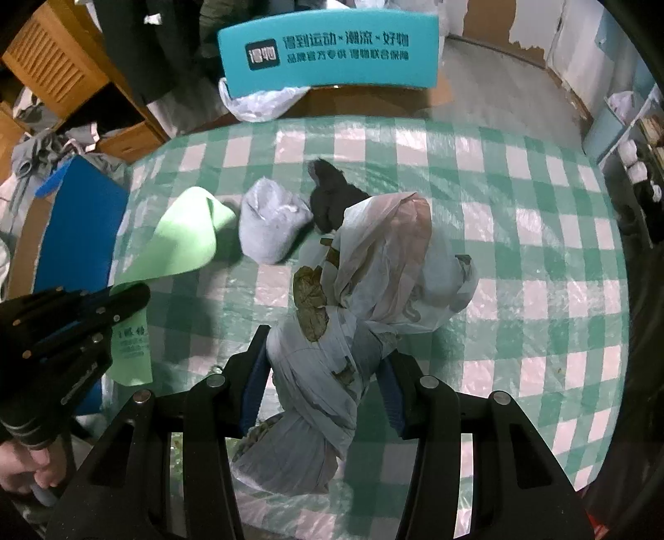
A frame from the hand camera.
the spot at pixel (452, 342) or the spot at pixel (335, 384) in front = the spot at pixel (335, 384)
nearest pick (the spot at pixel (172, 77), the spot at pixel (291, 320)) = the spot at pixel (291, 320)
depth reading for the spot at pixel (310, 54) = 28.8 centimeters
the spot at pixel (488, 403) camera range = 6.3 centimeters
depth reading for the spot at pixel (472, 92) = 68.5 centimeters
